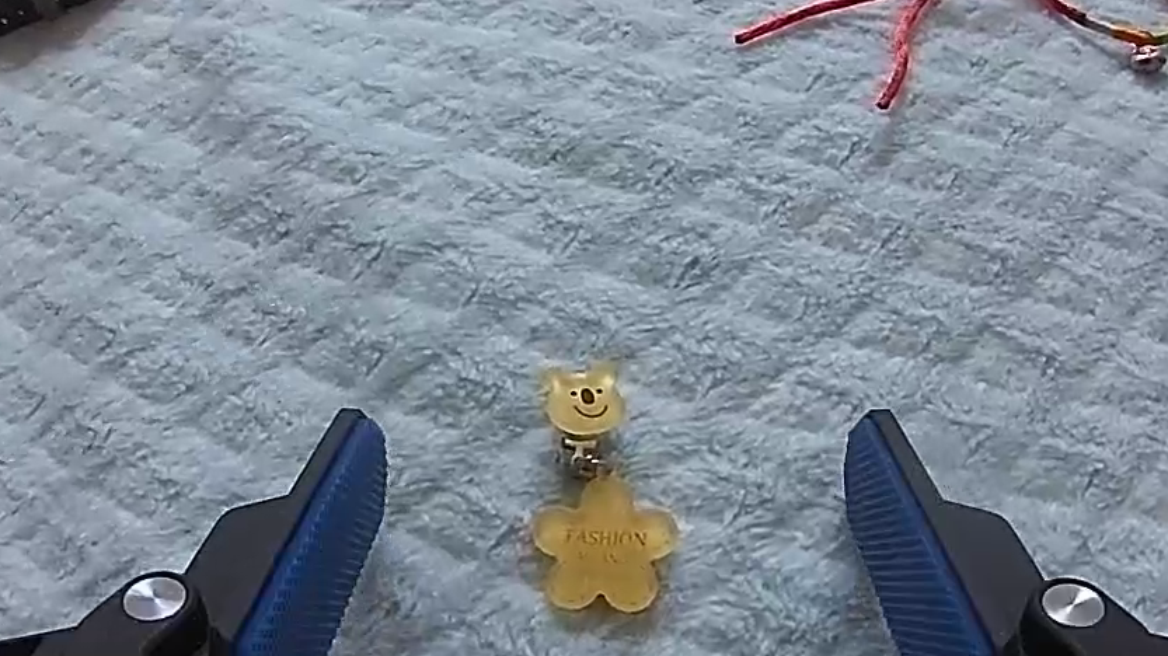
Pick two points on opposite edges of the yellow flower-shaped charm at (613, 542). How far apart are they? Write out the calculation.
Real size ≈ 2.0 cm
Opposite edges: (534, 539), (674, 545)
Size in pixels = √((674 − 534)² + (545 − 539)²) = 140 px
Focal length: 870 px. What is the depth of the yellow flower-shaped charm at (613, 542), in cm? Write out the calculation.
Distance from the camera = focal length × real size / size in pixels = 870 × 2.0 / 140 = 12.4 cm
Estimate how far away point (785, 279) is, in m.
0.149
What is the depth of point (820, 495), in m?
0.124
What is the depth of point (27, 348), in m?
0.145
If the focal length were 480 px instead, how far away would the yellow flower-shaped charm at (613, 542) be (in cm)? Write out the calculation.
Distance from the camera = focal length × real size / size in pixels = 480 × 2.0 / 140 = 6.9 cm
